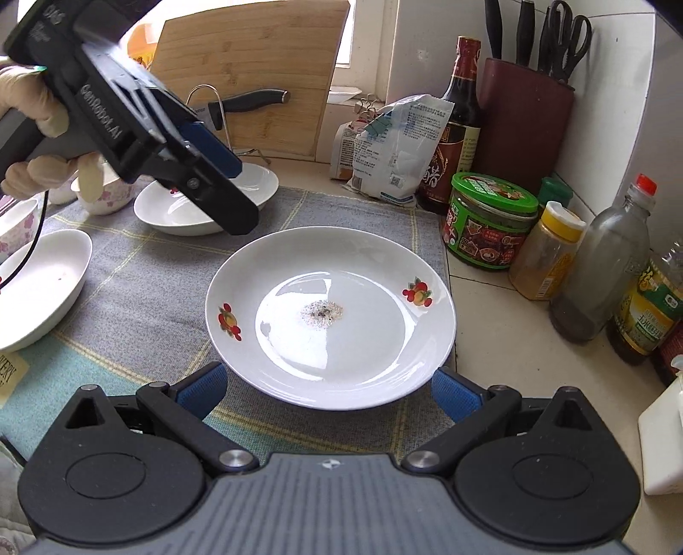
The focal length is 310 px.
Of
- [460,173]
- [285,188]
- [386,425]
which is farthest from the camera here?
[285,188]

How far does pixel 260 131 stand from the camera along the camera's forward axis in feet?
1.299

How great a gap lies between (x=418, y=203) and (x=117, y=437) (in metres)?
0.427

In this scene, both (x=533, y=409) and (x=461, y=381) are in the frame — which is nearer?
(x=533, y=409)

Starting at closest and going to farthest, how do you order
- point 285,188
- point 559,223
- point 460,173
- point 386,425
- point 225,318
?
point 386,425 < point 225,318 < point 559,223 < point 460,173 < point 285,188

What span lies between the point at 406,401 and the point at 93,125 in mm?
224

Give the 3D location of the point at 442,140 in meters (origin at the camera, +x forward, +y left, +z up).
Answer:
(0.340, -0.136, 0.188)

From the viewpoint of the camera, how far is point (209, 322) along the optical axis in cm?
19.6

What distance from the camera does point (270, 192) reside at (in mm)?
350

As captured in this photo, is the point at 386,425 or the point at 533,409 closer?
the point at 533,409

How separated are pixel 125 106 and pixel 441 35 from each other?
46.4 centimetres

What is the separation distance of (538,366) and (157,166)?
29.5 cm

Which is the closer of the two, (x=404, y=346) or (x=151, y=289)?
(x=404, y=346)

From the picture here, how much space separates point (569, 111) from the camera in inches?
10.40

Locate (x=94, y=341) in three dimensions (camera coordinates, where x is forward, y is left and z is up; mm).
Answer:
(210, 197, -40)

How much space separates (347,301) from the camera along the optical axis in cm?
26.6

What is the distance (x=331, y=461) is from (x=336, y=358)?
0.167 m

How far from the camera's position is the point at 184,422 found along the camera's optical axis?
0.219 ft

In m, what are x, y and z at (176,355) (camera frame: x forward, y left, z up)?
(0.213, 0.114, -0.046)

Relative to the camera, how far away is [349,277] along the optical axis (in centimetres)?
28.8

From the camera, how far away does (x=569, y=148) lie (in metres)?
0.288

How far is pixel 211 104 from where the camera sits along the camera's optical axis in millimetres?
384

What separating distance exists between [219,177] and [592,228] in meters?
0.299
